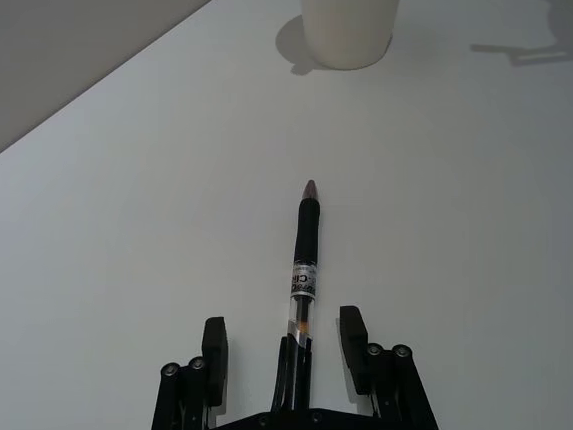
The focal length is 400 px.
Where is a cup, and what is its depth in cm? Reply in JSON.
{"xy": [349, 0], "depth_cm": 25.0}
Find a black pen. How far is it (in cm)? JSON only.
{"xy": [296, 355], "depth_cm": 17.2}
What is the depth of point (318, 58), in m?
0.30
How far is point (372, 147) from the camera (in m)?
0.25
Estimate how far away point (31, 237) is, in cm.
22.6
